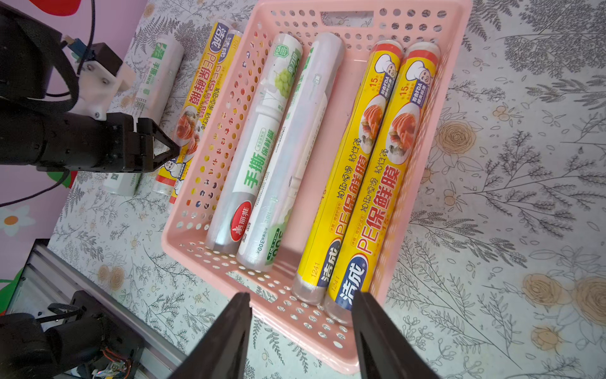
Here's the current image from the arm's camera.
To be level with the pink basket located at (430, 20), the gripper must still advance 21.8 cm.
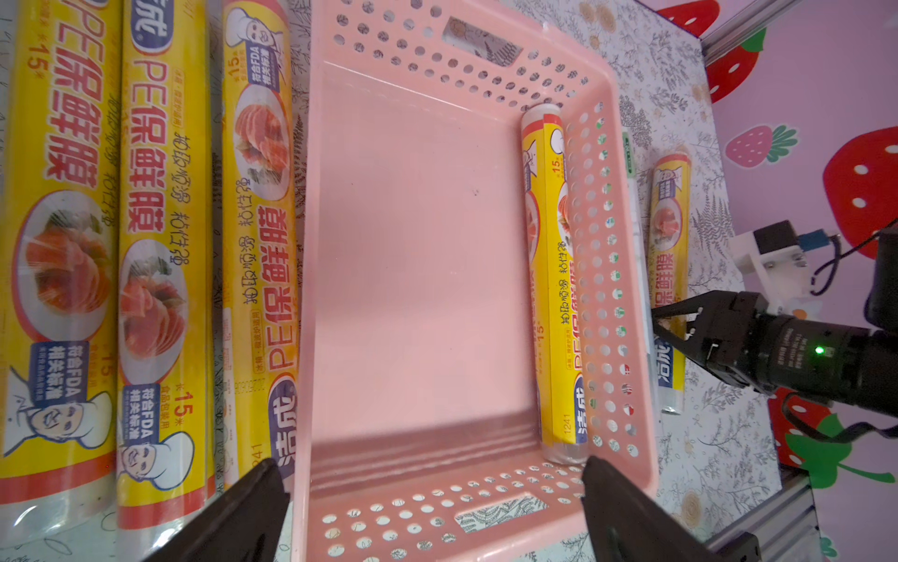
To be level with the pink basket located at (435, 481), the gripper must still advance 8.8 cm.
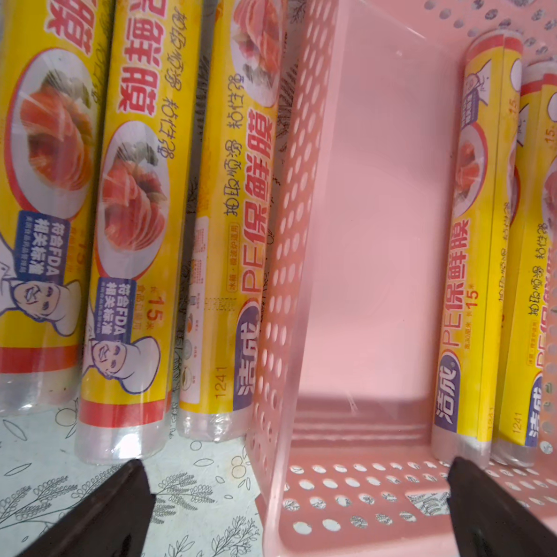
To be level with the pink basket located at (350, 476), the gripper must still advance 5.8 cm.
